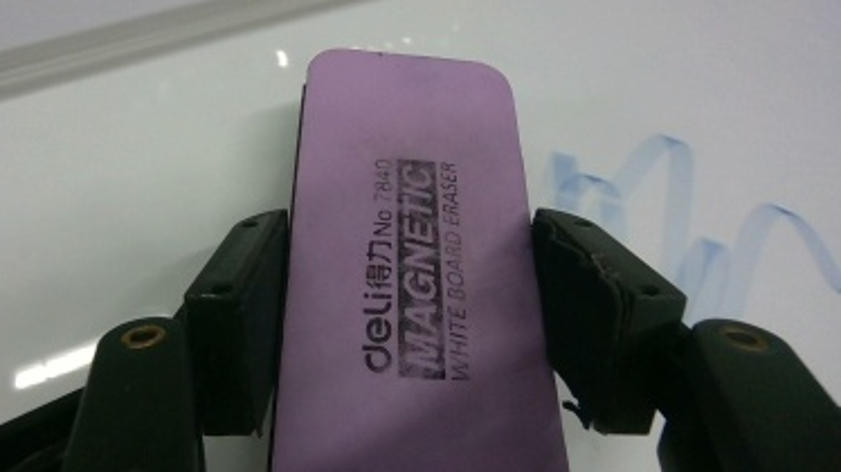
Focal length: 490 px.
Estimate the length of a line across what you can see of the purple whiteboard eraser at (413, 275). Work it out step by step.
True size: about 4.4 cm
Edges: (291, 275), (534, 275)
Size in pixels = 534 - 291 = 243 px
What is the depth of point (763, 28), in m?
0.187
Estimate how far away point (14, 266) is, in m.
0.118
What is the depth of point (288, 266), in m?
0.084
